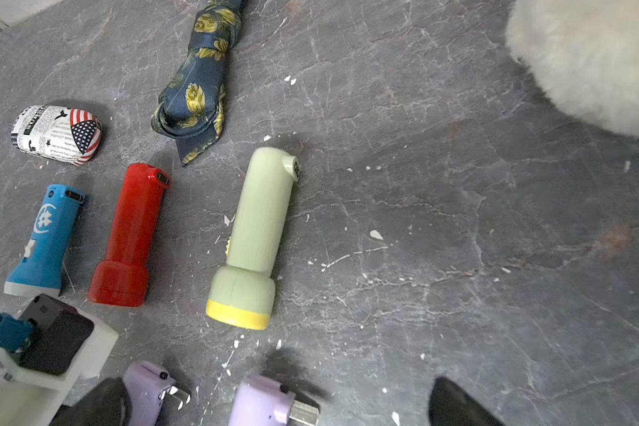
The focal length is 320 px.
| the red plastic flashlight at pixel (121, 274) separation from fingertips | 22 cm |
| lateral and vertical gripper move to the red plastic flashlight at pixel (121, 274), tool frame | 14 cm left; 7 cm down |
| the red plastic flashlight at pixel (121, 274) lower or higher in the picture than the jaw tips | higher |
